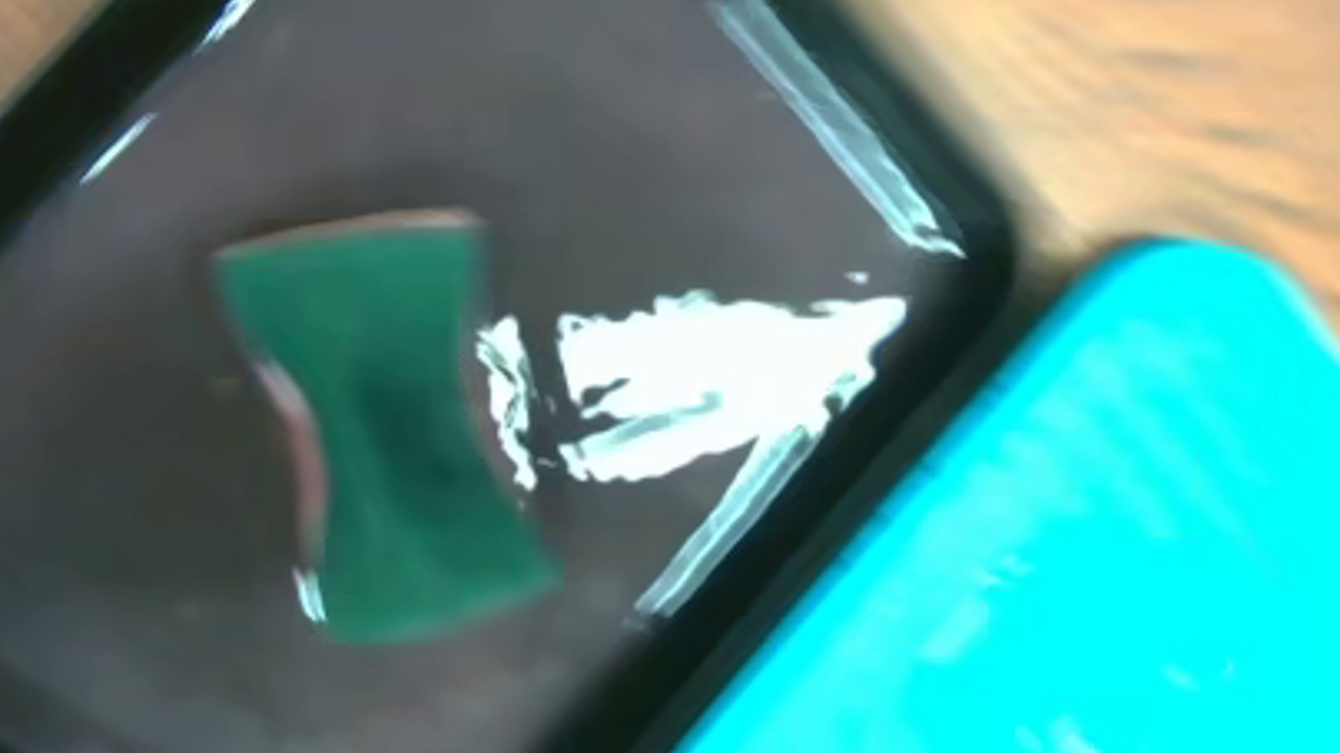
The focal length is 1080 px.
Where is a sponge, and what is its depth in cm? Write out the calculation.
Pixel: (353, 293)
Edges: (340, 222), (443, 631)
Apparent size = sqrt((443 - 340)**2 + (631 - 222)**2) = 422 px
True size ~ 9.2 cm
Depth = focal length * true size / apparent size = 1080 * 9.2 / 422 = 23.5 cm
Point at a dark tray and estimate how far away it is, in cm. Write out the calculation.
Pixel: (34, 681)
Edges: (1, 117), (666, 741)
Apparent size = sqrt((666 - 1)**2 + (741 - 117)**2) = 912 px
True size ~ 20.6 cm
Depth = focal length * true size / apparent size = 1080 * 20.6 / 912 = 24.4 cm
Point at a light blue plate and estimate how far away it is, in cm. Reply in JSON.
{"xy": [1155, 661], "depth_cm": 35.5}
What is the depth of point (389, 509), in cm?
23.8
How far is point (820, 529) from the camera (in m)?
0.307
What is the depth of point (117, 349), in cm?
24.1
